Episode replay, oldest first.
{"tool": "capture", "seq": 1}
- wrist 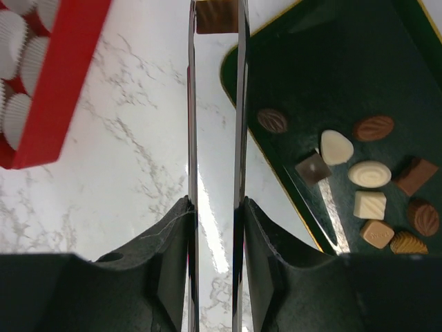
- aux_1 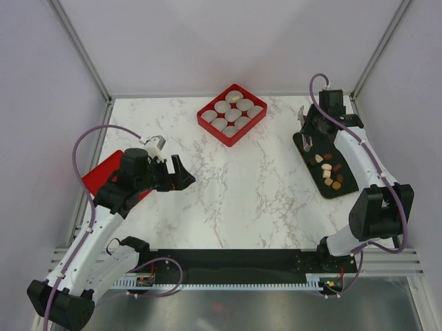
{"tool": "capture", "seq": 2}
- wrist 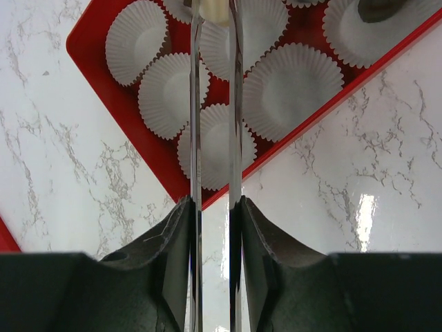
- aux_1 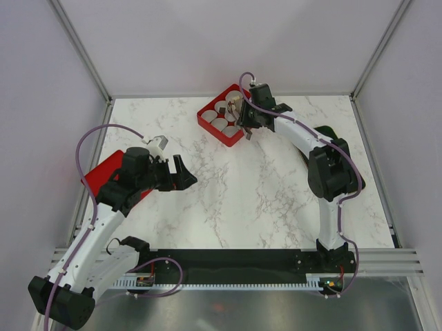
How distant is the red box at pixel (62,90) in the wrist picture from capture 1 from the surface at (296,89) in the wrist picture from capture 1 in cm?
27
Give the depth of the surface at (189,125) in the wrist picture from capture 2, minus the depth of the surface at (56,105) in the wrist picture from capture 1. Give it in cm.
-7
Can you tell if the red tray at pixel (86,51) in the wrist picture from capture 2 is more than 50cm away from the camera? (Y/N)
N
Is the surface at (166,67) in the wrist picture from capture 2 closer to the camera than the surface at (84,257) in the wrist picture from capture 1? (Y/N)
Y
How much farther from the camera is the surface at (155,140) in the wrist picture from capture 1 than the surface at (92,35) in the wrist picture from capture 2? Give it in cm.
8
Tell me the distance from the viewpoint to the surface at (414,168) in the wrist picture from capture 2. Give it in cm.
21
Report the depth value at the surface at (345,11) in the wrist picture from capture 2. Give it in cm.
20
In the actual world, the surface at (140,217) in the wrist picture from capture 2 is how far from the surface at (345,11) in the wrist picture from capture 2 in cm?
28
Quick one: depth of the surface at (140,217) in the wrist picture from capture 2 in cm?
31
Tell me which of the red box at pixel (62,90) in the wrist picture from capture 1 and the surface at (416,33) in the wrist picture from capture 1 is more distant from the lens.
red box at pixel (62,90) in the wrist picture from capture 1
